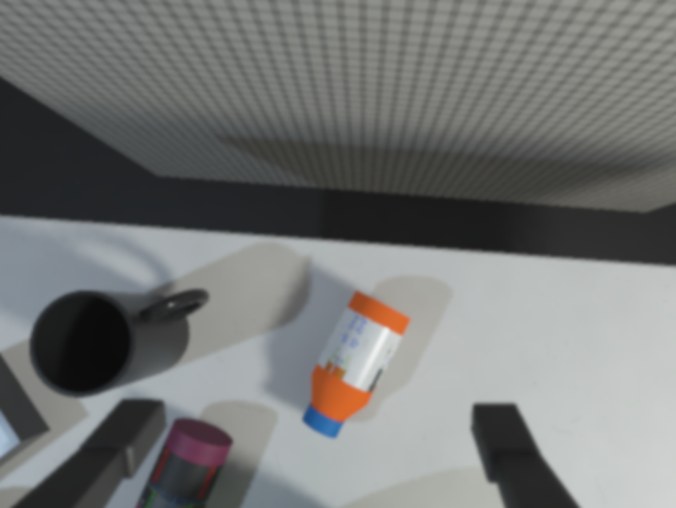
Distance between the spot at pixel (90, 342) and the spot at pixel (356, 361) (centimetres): 20
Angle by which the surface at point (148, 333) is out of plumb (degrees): 0
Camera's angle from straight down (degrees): 6
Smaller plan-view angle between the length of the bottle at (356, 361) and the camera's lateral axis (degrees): 62
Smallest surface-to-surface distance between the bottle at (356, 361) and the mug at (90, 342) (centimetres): 9
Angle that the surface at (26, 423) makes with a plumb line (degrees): 0
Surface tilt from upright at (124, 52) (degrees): 0
